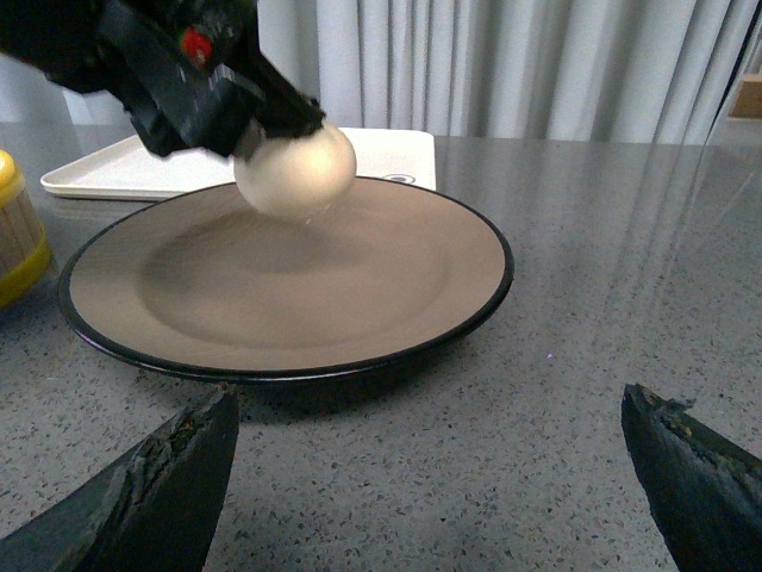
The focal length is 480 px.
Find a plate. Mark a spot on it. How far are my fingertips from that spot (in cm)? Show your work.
Where the fingertips would meet: pixel (418, 398), depth ≈ 10.0 cm
Plate: pixel (199, 288), depth ≈ 26.5 cm
Forward = object depth − fingertip depth = 26.5 − 10.0 = 16.5 cm
Right of the fingertips ≈ -11.0 cm
Down from the fingertips ≈ -2.4 cm
Distance = √(forward² + right² + down²) = √(16.5² + (-11.0)² + (-2.4)²) = 20.0 cm
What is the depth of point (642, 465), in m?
0.092
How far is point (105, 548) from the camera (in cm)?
6.0
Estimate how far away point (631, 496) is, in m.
0.178
